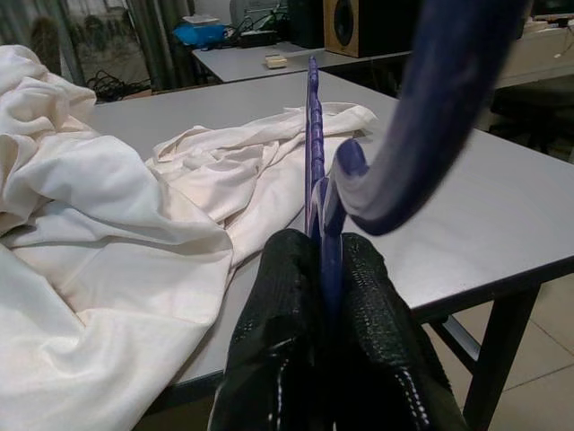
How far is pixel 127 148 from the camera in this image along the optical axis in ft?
0.697

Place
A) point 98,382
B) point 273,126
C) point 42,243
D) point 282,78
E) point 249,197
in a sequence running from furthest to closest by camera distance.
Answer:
point 282,78
point 273,126
point 249,197
point 42,243
point 98,382

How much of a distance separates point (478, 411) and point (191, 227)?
0.430 m

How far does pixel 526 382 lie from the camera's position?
859 mm

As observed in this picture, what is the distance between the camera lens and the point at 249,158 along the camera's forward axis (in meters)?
0.339

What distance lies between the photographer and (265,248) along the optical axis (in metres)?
0.082

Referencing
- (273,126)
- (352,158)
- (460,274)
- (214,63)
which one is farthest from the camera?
(214,63)

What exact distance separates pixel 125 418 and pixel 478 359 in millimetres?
394

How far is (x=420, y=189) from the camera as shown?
0.049m

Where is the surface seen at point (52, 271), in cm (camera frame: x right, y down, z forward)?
(-12.1, 2.9, 18.8)

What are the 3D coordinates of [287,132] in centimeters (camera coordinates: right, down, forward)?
(0.2, -9.5, 41.7)

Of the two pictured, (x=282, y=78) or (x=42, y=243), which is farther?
(x=282, y=78)

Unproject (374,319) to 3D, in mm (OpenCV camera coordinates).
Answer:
(15, 17, 60)

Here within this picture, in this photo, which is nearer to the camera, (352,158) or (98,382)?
(352,158)

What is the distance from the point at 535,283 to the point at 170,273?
0.752 feet

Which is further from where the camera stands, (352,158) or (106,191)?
(106,191)

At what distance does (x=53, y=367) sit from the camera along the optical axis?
0.496 ft

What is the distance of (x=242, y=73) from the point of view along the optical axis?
867 millimetres

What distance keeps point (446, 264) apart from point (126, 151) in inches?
8.38

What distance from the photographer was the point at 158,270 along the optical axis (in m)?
0.199

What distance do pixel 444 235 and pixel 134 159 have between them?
0.713 ft

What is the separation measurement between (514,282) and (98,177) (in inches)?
10.25

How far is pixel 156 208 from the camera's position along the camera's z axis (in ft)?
0.713
